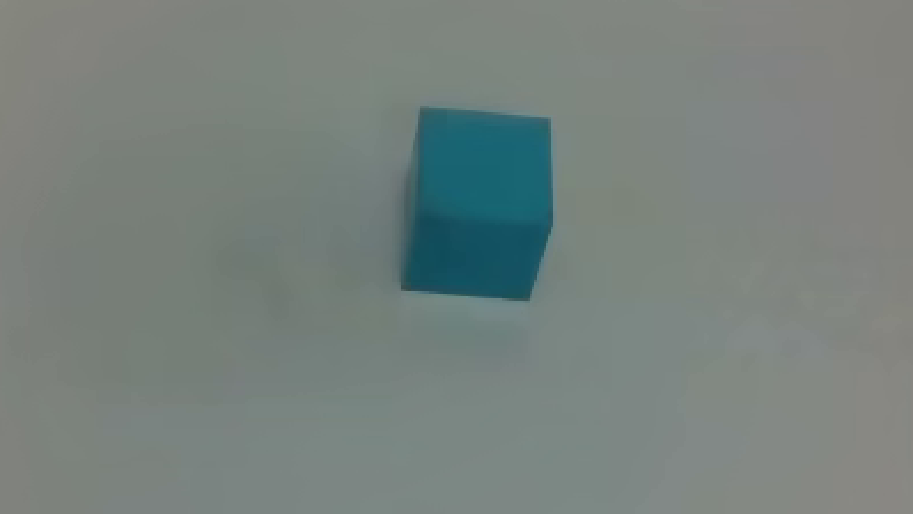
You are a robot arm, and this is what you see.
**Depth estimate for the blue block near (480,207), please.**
The depth is 39.4 cm.

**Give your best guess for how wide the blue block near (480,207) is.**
Probably around 4.0 cm.

